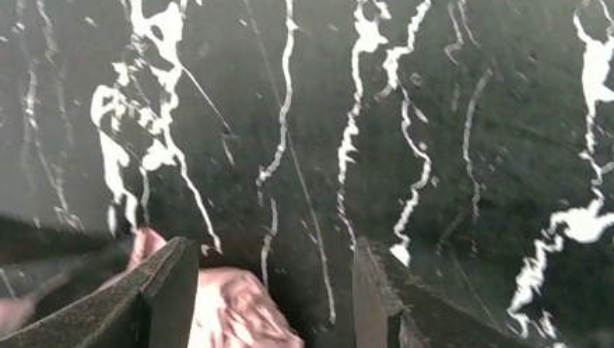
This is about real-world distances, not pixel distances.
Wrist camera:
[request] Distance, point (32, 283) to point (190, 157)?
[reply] The segment joining point (32, 283) and point (190, 157) has a length of 15.7 cm.
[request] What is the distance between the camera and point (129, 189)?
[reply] The camera is separated from point (129, 189) by 26.6 cm.
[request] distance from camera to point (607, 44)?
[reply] The distance between the lens and point (607, 44) is 14.6 cm.
